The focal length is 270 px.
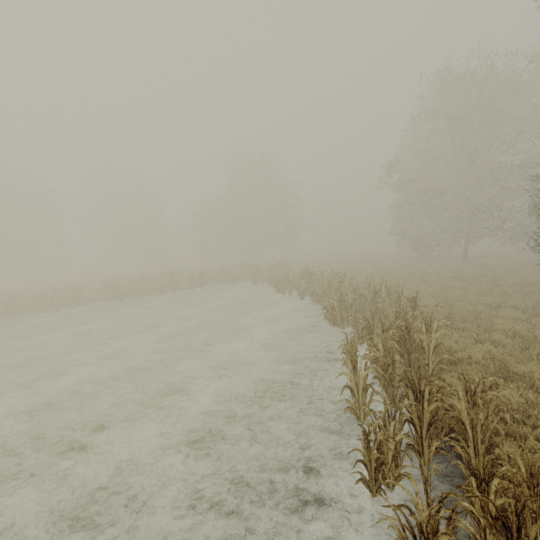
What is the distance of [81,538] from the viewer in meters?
4.36

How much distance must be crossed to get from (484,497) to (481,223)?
85.2ft

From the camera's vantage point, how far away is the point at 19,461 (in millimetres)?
6137

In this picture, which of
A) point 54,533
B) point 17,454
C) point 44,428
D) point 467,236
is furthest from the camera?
point 467,236

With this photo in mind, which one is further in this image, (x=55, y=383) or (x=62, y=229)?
(x=62, y=229)

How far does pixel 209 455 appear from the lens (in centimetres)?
585

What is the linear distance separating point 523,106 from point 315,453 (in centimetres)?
2903

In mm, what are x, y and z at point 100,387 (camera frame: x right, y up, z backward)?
(-5771, -4015, -9211)

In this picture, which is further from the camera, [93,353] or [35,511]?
[93,353]

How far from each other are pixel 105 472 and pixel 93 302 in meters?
19.3

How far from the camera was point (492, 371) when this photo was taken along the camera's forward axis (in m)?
7.14

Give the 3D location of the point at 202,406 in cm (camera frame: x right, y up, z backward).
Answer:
(-191, -387, -768)

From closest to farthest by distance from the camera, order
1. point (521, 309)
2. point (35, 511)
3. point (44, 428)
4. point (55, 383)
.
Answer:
1. point (35, 511)
2. point (44, 428)
3. point (55, 383)
4. point (521, 309)

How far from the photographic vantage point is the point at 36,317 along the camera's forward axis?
18172 mm

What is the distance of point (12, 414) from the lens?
795cm

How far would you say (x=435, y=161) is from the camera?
28.3m

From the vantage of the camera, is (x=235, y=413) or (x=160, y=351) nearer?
(x=235, y=413)

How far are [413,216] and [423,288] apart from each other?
56.6 feet

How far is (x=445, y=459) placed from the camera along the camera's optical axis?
16.2ft

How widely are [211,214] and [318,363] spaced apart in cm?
3488
